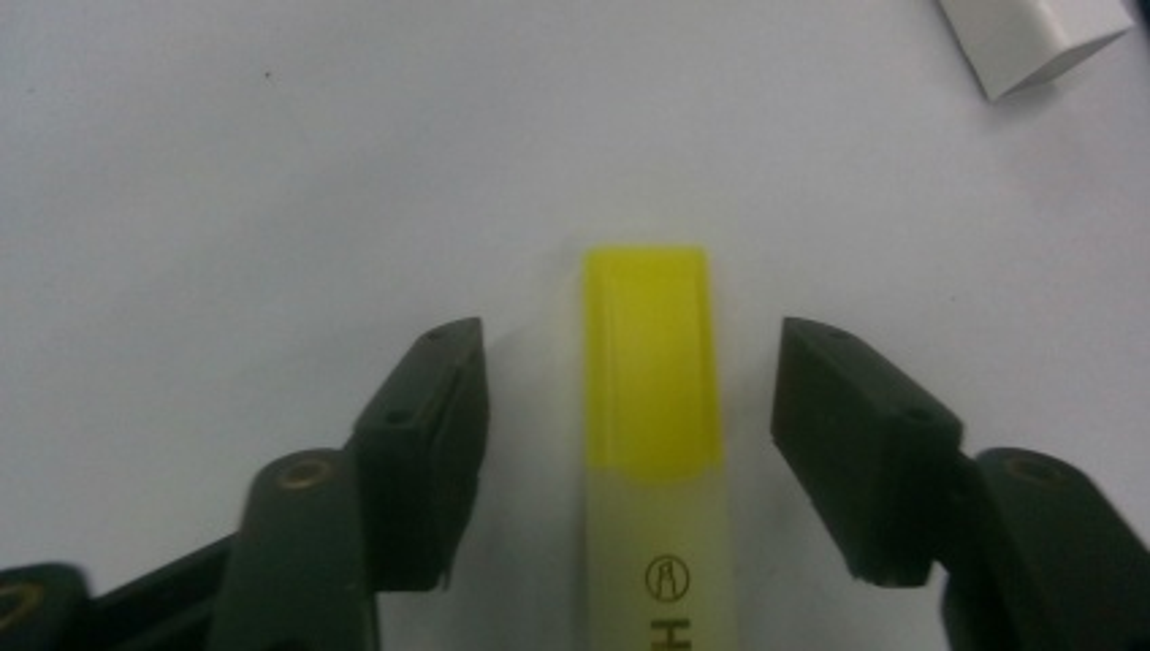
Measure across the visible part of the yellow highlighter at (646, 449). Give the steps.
True size ≈ 2.3 cm
Opposite edges: (587, 451), (720, 447)
Apparent size = √((720 - 587)² + (451 - 447)²) = 133 px
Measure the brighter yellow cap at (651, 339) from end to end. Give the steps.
True size ≈ 4.1 cm
Opposite edges: (650, 247), (654, 477)
Apparent size = √((654 - 650)² + (477 - 247)²) = 230 px
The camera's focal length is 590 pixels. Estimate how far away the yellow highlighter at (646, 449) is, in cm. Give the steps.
Depth = focal length × true size / apparent size = 590 × 2.3 / 133 = 10.2 cm
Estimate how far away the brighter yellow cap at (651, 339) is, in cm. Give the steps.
Depth = focal length × true size / apparent size = 590 × 4.1 / 230 = 10.5 cm
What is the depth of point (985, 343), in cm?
12.2
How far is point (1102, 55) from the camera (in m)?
0.14
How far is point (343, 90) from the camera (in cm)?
12.3
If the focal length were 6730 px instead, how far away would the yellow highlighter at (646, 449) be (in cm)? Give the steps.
Depth = focal length × true size / apparent size = 6730 × 2.3 / 133 = 116.4 cm
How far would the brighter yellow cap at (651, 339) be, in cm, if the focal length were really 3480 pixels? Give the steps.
Depth = focal length × true size / apparent size = 3480 × 4.1 / 230 = 62.0 cm
